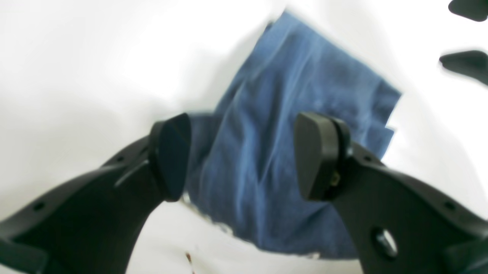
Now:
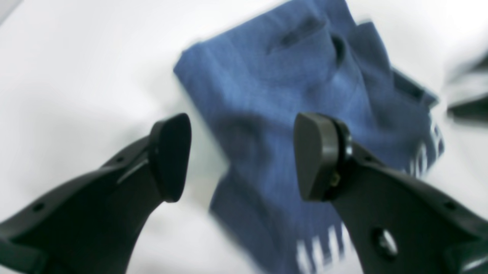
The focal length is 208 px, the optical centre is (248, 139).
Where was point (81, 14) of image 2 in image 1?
out of view
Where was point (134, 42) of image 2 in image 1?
out of view
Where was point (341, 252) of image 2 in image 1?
hidden
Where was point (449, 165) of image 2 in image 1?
[426, 141]
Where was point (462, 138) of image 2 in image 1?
[439, 129]
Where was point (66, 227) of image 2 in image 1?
on the gripper
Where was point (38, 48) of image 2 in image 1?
out of view
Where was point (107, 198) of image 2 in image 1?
on the gripper
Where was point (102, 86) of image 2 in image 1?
out of view
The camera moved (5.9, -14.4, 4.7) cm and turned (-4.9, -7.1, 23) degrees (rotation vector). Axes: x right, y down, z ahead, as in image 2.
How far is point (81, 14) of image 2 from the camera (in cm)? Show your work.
In image 1: out of view, so can't triangulate
Depth ≈ 24.7 cm
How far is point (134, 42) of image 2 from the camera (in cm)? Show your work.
In image 1: out of view, so can't triangulate
Depth ≈ 23.5 cm
